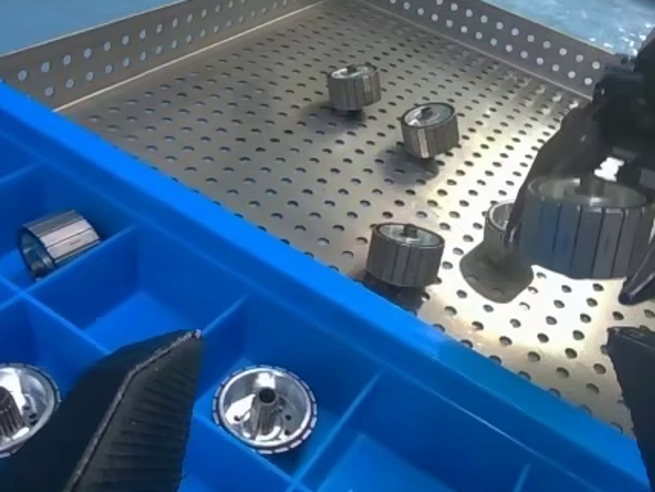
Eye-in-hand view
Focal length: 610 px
Input: Report the depth value at the spot at column 531, row 330.
a) 0.141 m b) 0.290 m
Output: b
Input: Camera distance of the spot at column 32, row 365?
a) 0.323 m b) 0.211 m c) 0.495 m d) 0.138 m
Output: b
Input: How far does the spot at column 628, row 377 lie from the point of view of this shot?
a) 0.193 m b) 0.846 m c) 0.404 m d) 0.092 m
Output: d
Input: Depth to the spot at column 325, row 106, please.
a) 0.239 m b) 0.425 m c) 1.349 m d) 0.757 m
Output: b
Input: So how far away from us is the spot at column 239, row 8 in this picture?
a) 1.022 m b) 0.476 m c) 0.697 m d) 0.325 m
Output: b
Input: Is the spot at column 528, row 203 set back farther from the camera than the spot at column 400, row 420?
a) Yes b) No
Output: b
